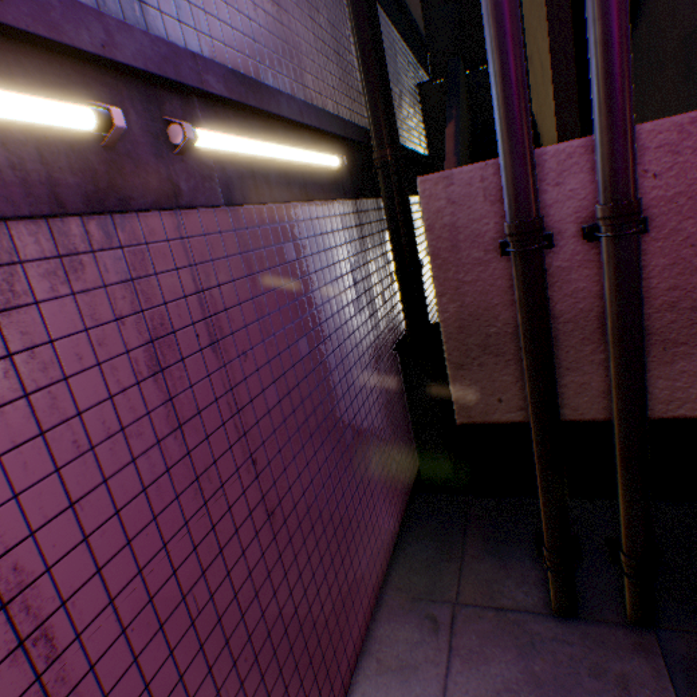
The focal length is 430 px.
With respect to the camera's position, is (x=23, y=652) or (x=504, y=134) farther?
(x=504, y=134)

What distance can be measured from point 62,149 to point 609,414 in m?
3.74

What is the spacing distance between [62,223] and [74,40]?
2.23ft

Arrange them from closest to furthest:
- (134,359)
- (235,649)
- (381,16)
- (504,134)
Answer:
(134,359), (235,649), (504,134), (381,16)

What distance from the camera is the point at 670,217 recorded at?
2755 millimetres

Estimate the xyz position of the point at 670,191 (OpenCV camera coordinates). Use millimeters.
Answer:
(2091, -1025, 2707)

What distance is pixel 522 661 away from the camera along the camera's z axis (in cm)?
330

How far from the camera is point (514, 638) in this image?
3476mm

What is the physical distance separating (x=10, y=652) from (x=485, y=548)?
402cm

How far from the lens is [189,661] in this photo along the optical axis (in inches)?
77.5

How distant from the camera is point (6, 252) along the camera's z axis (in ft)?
4.54

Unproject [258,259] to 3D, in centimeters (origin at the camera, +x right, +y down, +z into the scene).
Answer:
(-58, -58, 273)

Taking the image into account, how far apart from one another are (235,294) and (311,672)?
2.51 metres

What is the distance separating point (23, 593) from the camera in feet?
4.51

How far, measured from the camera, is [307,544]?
3.01 meters

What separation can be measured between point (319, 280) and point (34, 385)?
7.77 ft

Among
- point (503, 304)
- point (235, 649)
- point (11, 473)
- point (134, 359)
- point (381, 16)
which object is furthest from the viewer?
point (381, 16)

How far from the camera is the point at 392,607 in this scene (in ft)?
13.1

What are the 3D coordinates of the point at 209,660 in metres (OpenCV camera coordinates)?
(-0.65, 1.45, 2.08)

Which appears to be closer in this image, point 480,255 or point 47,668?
point 47,668

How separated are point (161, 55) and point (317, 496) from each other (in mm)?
2815

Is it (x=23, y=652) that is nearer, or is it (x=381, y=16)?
(x=23, y=652)

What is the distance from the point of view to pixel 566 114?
4.92 meters
